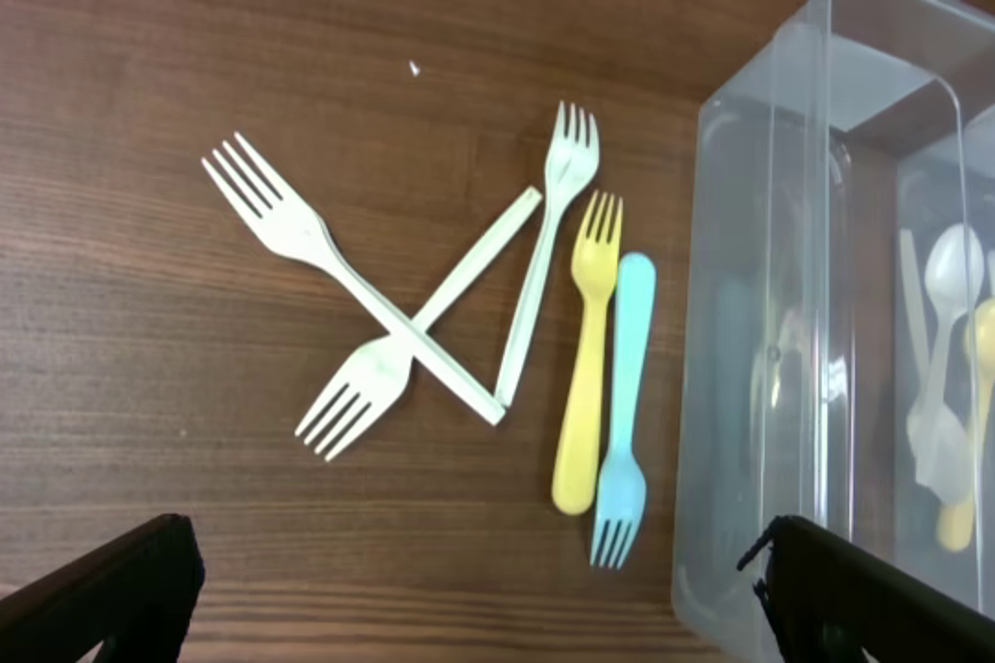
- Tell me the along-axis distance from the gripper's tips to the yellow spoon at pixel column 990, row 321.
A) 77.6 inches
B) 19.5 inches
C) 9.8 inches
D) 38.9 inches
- C
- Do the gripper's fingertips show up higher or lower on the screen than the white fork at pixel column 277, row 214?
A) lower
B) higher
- A
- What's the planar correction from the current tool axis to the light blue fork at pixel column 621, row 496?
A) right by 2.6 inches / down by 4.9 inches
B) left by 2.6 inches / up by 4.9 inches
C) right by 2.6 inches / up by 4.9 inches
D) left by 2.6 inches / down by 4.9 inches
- A
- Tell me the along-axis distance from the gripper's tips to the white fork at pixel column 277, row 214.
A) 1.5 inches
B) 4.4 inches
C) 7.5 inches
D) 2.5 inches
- C
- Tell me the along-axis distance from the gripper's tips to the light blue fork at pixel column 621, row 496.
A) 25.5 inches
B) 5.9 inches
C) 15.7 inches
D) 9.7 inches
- B
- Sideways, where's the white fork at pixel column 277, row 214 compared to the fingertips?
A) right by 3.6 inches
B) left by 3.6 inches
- B
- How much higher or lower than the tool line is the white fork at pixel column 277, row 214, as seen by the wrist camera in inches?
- up by 0.1 inches
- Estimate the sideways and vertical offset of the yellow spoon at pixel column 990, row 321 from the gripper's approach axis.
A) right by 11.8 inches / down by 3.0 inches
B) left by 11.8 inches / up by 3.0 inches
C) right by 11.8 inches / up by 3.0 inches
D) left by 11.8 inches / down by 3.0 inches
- A
